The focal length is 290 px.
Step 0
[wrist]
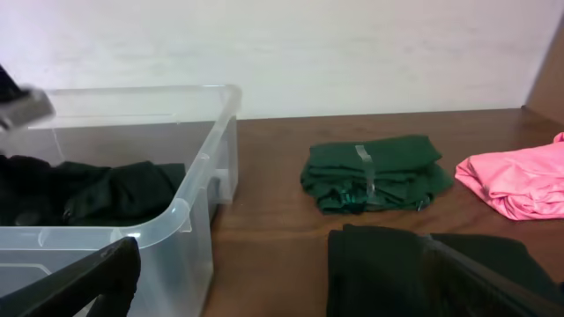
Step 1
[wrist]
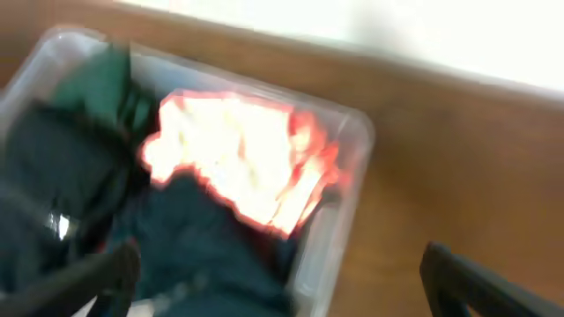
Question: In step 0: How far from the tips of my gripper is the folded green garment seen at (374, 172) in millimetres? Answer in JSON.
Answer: {"answer_mm": 278}

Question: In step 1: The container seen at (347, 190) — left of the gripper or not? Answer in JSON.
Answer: {"answer": false}

